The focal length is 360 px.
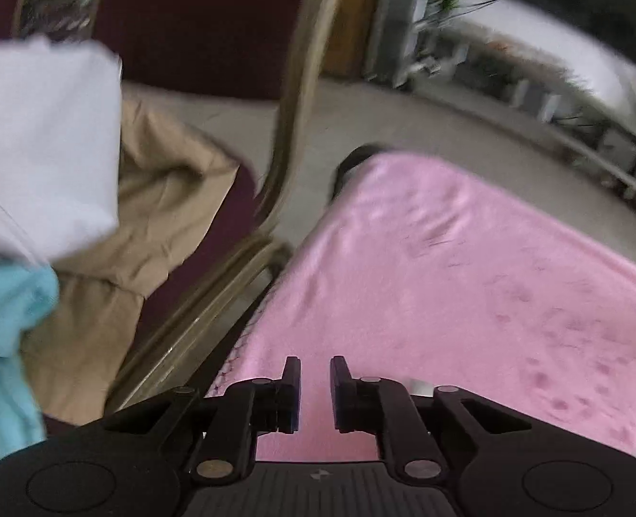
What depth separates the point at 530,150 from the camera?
5.742 ft

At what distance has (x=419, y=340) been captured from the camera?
251mm

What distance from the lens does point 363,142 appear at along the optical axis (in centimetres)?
137.4

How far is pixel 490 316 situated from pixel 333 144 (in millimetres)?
1156

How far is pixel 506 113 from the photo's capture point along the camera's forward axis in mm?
1749

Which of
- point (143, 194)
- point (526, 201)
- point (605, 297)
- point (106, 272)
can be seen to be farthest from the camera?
point (526, 201)

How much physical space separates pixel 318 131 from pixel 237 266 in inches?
49.07

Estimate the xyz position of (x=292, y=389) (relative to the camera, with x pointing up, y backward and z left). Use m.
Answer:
(-0.039, -0.102, 0.008)

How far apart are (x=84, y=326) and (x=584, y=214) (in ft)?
6.087

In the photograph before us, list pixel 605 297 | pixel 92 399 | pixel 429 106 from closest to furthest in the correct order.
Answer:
pixel 92 399
pixel 605 297
pixel 429 106

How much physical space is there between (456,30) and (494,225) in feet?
6.233

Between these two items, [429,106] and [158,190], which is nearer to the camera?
[158,190]

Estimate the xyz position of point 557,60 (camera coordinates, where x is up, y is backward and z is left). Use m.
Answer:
(1.182, -1.476, -1.377)

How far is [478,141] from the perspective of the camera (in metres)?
1.640

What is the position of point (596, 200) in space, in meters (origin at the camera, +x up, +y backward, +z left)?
(0.347, -1.497, -1.526)

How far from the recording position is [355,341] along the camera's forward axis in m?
0.243

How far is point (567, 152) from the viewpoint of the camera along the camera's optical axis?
5.774ft

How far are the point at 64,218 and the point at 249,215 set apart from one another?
0.601 ft

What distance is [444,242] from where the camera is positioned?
0.340m

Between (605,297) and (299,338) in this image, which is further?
(605,297)

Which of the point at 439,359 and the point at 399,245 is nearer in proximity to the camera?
the point at 439,359

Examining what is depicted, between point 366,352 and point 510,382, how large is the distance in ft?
0.388

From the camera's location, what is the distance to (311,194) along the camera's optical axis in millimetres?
1053
